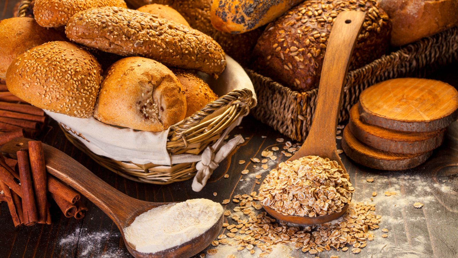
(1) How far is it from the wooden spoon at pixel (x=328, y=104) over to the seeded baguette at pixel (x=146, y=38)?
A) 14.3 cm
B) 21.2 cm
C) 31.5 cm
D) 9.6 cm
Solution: B
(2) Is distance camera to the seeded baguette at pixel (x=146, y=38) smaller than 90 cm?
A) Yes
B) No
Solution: A
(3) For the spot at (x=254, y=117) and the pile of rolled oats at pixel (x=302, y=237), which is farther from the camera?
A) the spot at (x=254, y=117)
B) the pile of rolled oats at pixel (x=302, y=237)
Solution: A
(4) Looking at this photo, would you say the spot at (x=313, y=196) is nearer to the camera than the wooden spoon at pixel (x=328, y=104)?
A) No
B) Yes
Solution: B
